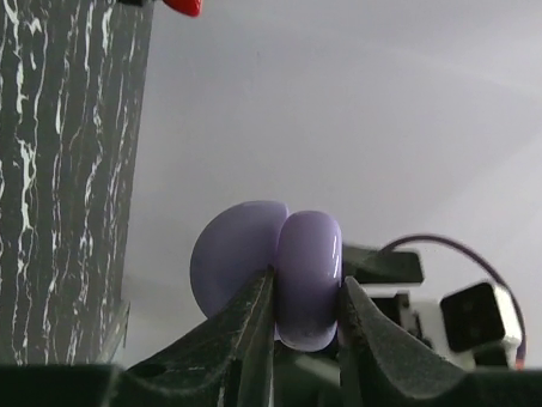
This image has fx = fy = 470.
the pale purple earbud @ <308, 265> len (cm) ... 4.3
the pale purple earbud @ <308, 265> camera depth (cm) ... 13.7
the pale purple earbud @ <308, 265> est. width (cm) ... 1.9
